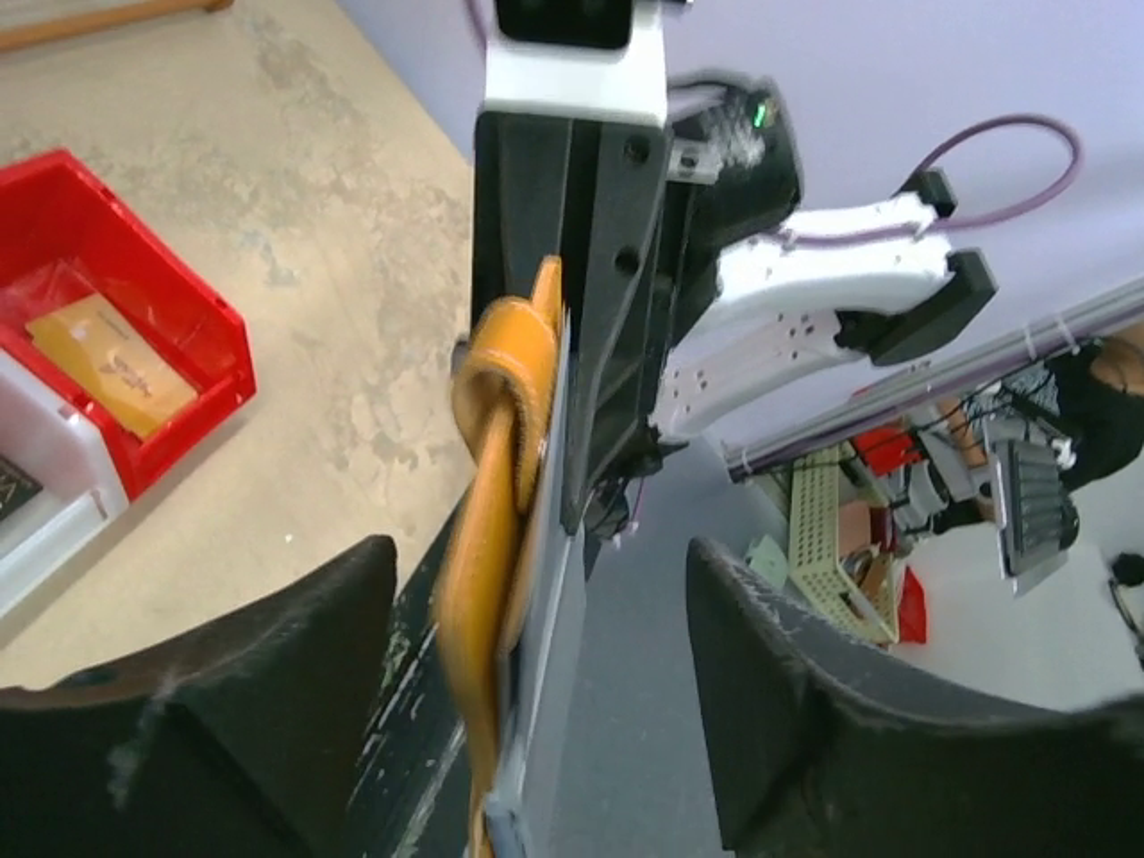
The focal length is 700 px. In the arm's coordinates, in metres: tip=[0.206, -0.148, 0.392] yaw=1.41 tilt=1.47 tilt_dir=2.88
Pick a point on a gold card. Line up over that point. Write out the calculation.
Gold card: at (84, 338)
Where the gripper would land: (86, 766)
Gap right in the image ~ -0.089 m
Gap up in the image ~ 0.245 m
Image right, in the arm's axes = (cos(yaw), sin(yaw)) = (cos(1.41), sin(1.41)) = (0.160, 0.987)
Image up, in the arm's axes = (-sin(yaw), cos(yaw)) = (-0.987, 0.160)
Move = gap right * image right + gap up * image up = -0.089 * (0.160, 0.987) + 0.245 * (-0.987, 0.160) = (-0.256, -0.049) m
Goal = tip + move = (0.206, -0.148) + (-0.256, -0.049) = (-0.050, -0.197) m
Distance to move = sqrt((-0.256)**2 + (-0.049)**2) = 0.261 m
Lined up before the move (within 0.02 m)? 0.261 >= 0.02, so no
